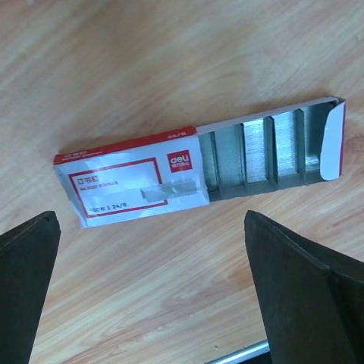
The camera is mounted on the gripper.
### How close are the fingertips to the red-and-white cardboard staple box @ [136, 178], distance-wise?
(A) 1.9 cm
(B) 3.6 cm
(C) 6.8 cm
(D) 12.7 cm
(A) 1.9 cm

